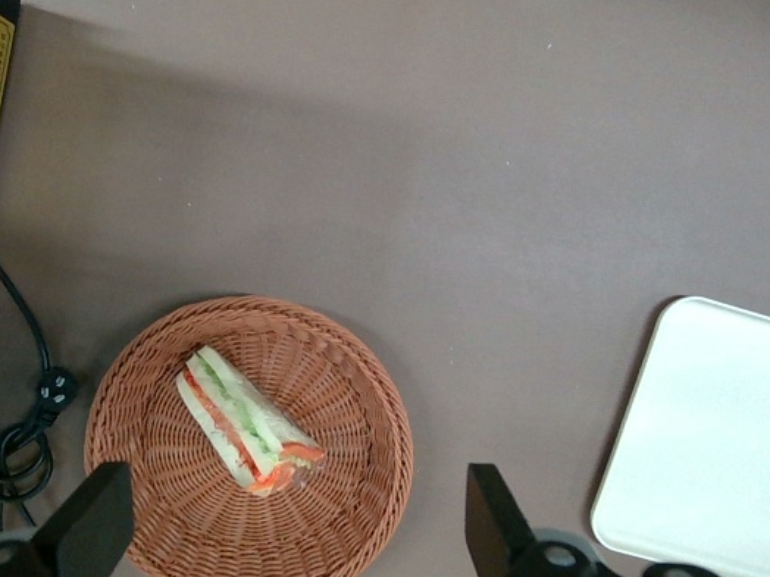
> To get the sandwich out of the picture by the shortest sideways route, do I slide it right or left?
left
> Measuring sideways from the sandwich, which edge of the frame, right or left, could a ruler reach in the shortest distance?
left
